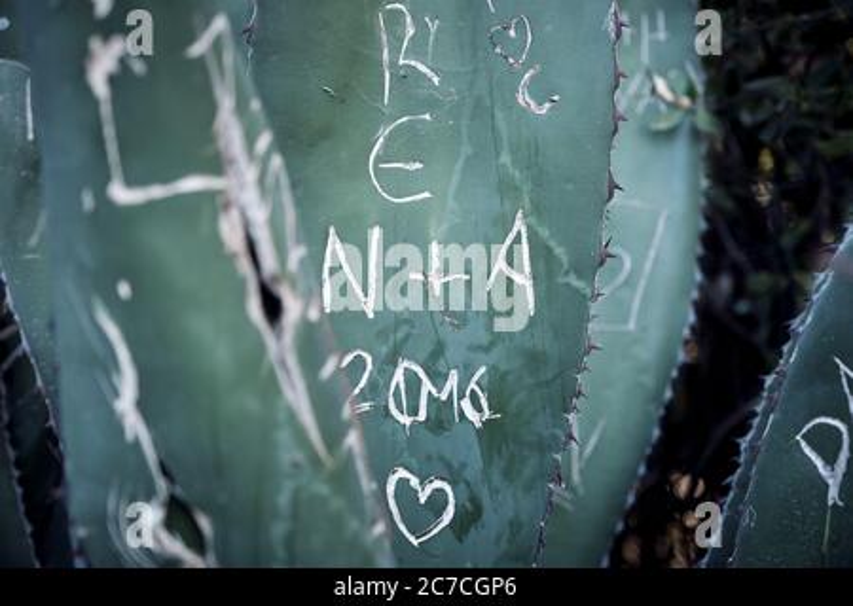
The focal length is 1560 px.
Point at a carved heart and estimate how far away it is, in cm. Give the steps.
Pixel: (421, 500)
Opposite edges: (395, 468), (438, 531)
Size in pixels = sqrt((438 - 395)^2 + (531 - 468)^2) = 76 px
True size: about 3.0 cm
Distance from the camera = focal length * true size / size in pixels = 1560 * 3.0 / 76 = 61.6 cm
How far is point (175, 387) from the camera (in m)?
0.540
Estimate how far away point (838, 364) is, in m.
0.654
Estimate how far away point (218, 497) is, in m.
0.547
